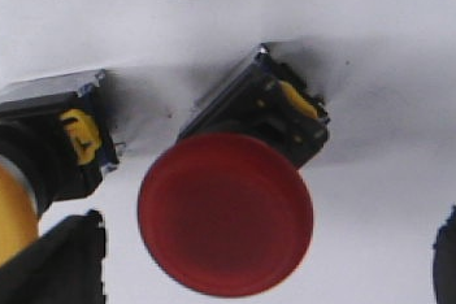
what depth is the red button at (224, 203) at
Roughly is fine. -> 13 centimeters
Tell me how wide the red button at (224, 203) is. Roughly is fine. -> 4 centimeters
